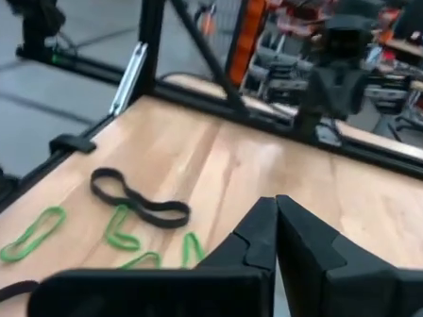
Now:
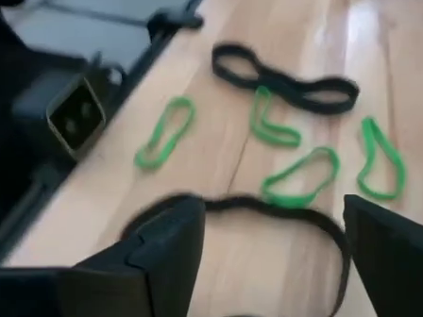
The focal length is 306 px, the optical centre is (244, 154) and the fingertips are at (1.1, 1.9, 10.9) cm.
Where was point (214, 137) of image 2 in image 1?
[73, 239]
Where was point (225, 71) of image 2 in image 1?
[98, 189]
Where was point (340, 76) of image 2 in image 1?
[181, 201]
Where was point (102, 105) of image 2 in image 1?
out of view
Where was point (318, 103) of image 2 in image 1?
[160, 219]
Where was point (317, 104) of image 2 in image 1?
[159, 220]
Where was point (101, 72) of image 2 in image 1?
out of view
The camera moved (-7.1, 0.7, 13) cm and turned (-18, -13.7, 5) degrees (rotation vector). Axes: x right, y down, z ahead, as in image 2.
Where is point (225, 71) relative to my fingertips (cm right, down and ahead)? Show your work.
Same point in image 1: (98, 189)
Lens distortion: small
Without the rotation = (98, 189) rotated by (18, 13.7, -5) degrees = (179, 101)
Disparity in x = 179 - 225 = -46 px
Pixels from centre = 179 - 244 = -65 px
Depth = (focal length * move right - pixels from centre * move ahead) / disparity = (306 * (-7.1) - (-65) * 13) / (-46) = (-2172.6 - (-845)) / (-46) = -1327.6 / (-46) = 28.9 cm
Right of the camera = (x - centre x) * depth / focal length = (225 - 244) * 28.9 / 306 = -1.8 cm
Down from the camera = (y - centre y) * depth / focal length = (71 - 154) * 28.9 / 306 = -7.8 cm
Offset = (right, down, depth) - fingertips = (-1.8, -7.8, 28.9) - (1.1, 1.9, 10.9) = (-2.9, -9.7, 18.0) cm
Between the fingers? no
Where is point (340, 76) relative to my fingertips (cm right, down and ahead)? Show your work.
Same point in image 1: (181, 201)
Lens distortion: small
Without the rotation = (181, 201) rotated by (18, 13.7, -5) degrees = (256, 106)
Disparity in x = 256 - 340 = -84 px
Pixels from centre = 256 - 244 = 12 px
Depth = (focal length * move right - pixels from centre * move ahead) / disparity = (306 * (-7.1) - 12 * 13) / (-84) = (-2172.6 - 156) / (-84) = -2328.6 / (-84) = 27.7 cm
Right of the camera = (x - centre x) * depth / focal length = (340 - 244) * 27.7 / 306 = 8.7 cm
Down from the camera = (y - centre y) * depth / focal length = (76 - 154) * 27.7 / 306 = -7.1 cm
Offset = (right, down, depth) - fingertips = (8.7, -7.1, 27.7) - (1.1, 1.9, 10.9) = (7.6, -9.0, 16.8) cm
Between the fingers? no
